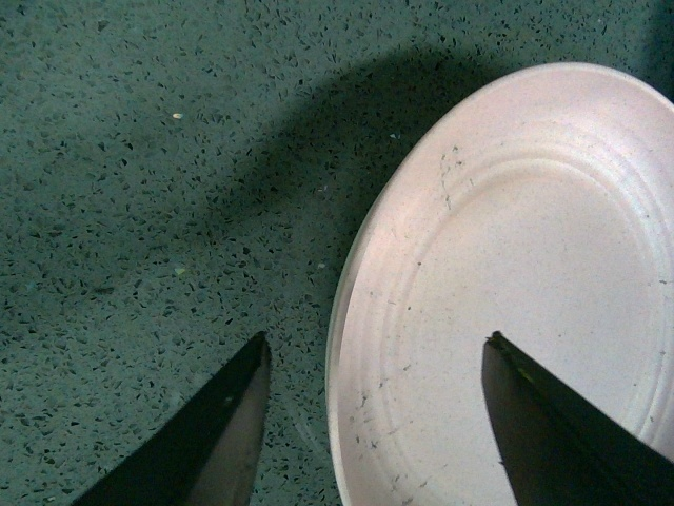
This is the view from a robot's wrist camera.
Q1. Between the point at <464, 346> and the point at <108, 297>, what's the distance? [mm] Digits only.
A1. 141

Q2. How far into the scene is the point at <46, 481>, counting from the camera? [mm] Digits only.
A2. 142

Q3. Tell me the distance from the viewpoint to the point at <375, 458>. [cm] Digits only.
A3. 16.2

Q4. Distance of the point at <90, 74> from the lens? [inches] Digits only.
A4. 5.7

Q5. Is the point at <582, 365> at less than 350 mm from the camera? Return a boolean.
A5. true

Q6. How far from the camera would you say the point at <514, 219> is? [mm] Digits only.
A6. 186

